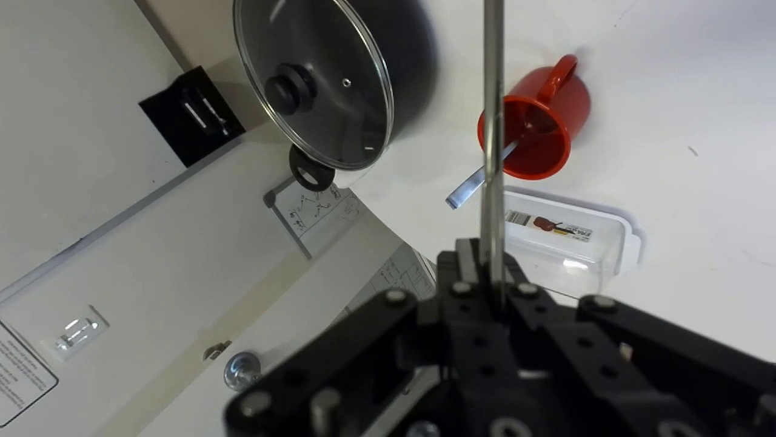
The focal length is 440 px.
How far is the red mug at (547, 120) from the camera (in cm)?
42.8
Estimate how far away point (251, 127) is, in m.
1.351
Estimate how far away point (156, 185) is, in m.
1.181
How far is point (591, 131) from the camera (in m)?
0.457
